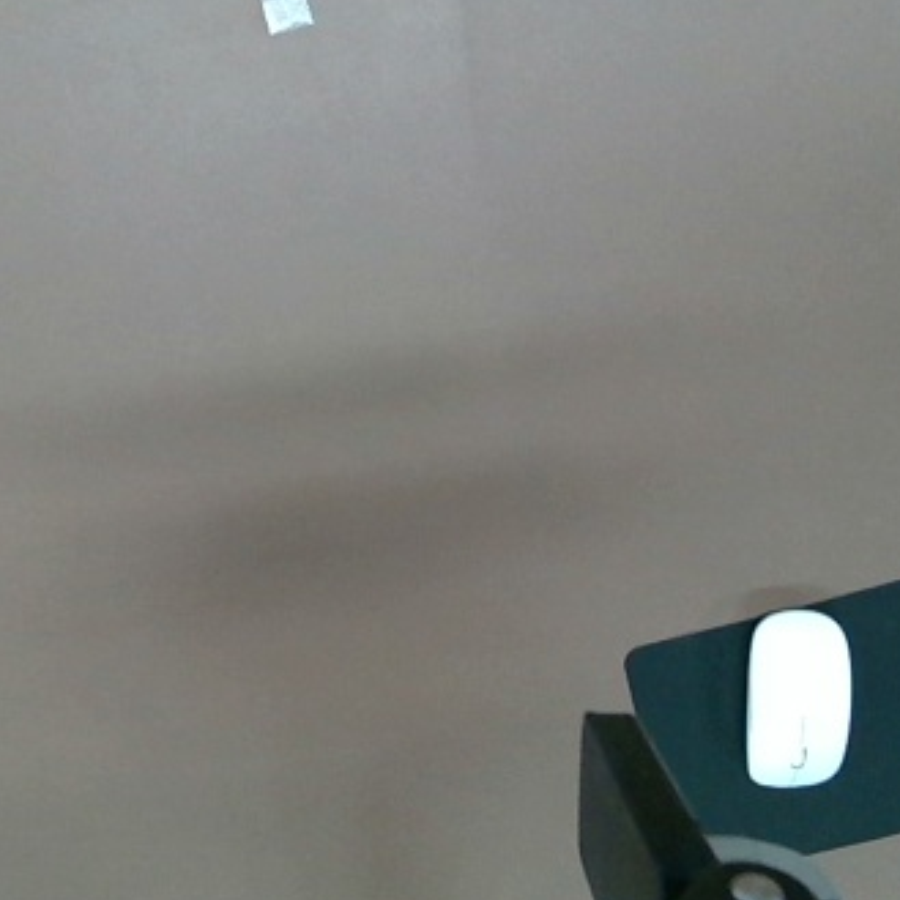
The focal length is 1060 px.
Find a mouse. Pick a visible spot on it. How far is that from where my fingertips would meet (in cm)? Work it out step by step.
Where the fingertips would meet: at (270, 738), depth: about 16.4 cm
Mouse: at (800, 655), depth: about 61.0 cm
Forward = object depth - fingertip depth = 61.0 - 16.4 = 44.6 cm
Right of the fingertips: about 27.8 cm
Down from the fingertips: about 12.1 cm
Distance = sqrt(forward^2 + right^2 + down^2) = sqrt(44.6^2 + 27.8^2 + 12.1^2) = 53.9 cm
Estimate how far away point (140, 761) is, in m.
0.641
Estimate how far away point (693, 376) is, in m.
0.595
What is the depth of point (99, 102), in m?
0.574
